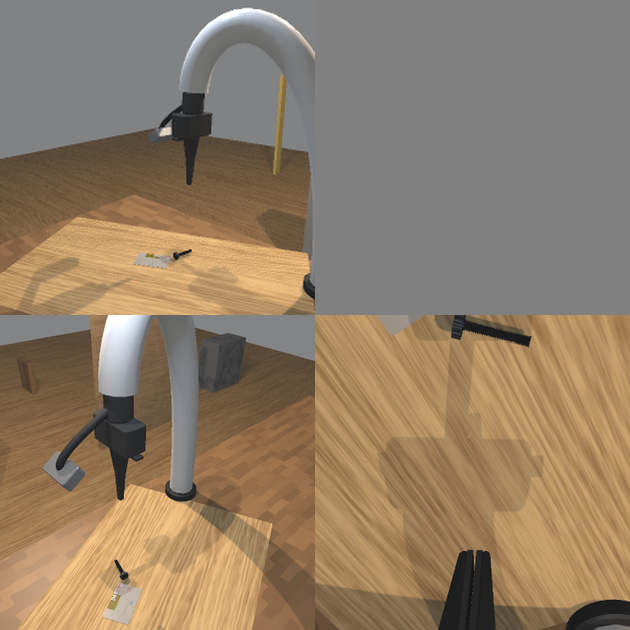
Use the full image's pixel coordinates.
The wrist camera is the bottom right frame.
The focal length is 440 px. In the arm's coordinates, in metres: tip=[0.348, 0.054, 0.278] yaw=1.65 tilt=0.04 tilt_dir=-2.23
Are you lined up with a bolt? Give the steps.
Bolt: pixel (484, 330)
Spot straight below the gripper: (505, 346)
Offset right in the image ≈ -0.013 m
Offset up in the image ≈ 0.013 m
Image right, in the arm's axes = (cos(yaw), sin(yaw)) = (cos(1.65), sin(1.65)) = (-0.079, 0.997)
Image up, in the arm's axes = (-sin(yaw), cos(yaw)) = (-0.997, -0.079)
Move = offset right · image right + offset up · image up = -0.013 · (-0.079, 0.997) + 0.013 · (-0.997, -0.079) = (-0.012, -0.014) m
Goal = tip + move = (0.348, 0.054) + (-0.012, -0.014) = (0.336, 0.040) m
Length of the move = √((-0.012)² + (-0.014)²) = 0.018 m
Lined up (within 0.02 m)? 0.018 < 0.02, so yes
